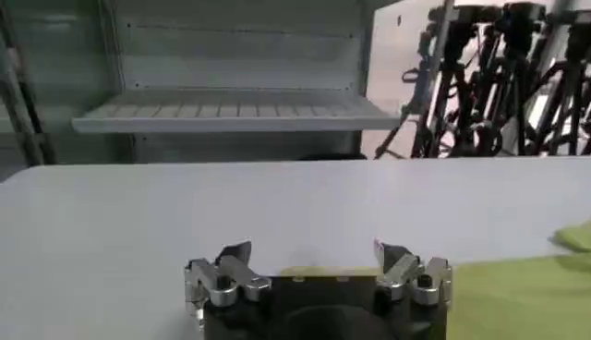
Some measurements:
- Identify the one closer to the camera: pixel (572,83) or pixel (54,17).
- pixel (54,17)
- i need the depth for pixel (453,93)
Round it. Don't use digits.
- forty-two inches
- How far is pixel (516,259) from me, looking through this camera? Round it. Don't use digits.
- eleven inches
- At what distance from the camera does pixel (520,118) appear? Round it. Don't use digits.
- forty-nine inches
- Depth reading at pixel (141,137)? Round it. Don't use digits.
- forty-five inches
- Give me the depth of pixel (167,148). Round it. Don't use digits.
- forty-six inches
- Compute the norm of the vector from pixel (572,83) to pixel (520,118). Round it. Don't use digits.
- eight inches
